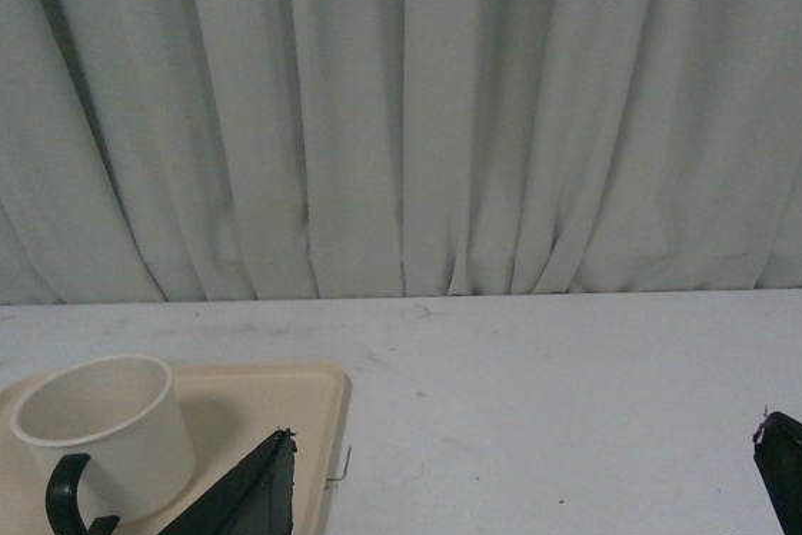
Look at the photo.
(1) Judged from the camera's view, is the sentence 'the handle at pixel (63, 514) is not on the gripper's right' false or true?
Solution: true
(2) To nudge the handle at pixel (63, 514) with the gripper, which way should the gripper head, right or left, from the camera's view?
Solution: left
